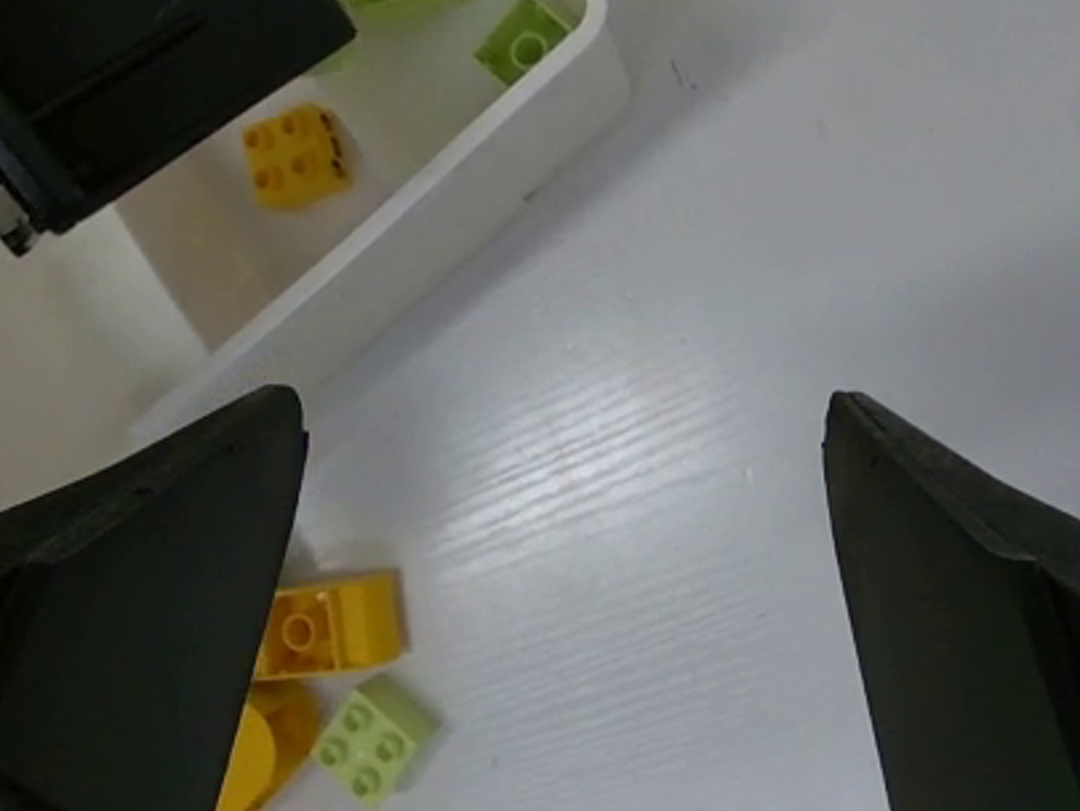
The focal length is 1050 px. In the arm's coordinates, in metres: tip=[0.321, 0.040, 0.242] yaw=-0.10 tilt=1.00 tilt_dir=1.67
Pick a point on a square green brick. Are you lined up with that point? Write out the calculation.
Square green brick: pixel (377, 734)
Where the gripper would land if lowered straight down: (782, 399)
Gap right in the image: about -0.144 m
Gap up in the image: about -0.121 m
Image right, in the arm's axes = (cos(yaw), sin(yaw)) = (cos(-0.10), sin(-0.10)) = (0.995, -0.100)
Image up, in the arm's axes = (-sin(yaw), cos(yaw)) = (0.100, 0.995)
Move = gap right * image right + gap up * image up = -0.144 * (0.995, -0.100) + (-0.121) * (0.100, 0.995) = (-0.155, -0.106) m
Target = tip + move = (0.321, 0.040) + (-0.155, -0.106) = (0.166, -0.066) m
Distance to move = sqrt((-0.155)^2 + (-0.106)^2) = 0.188 m
Lined up (within 0.02 m)? 0.188 >= 0.02, so no
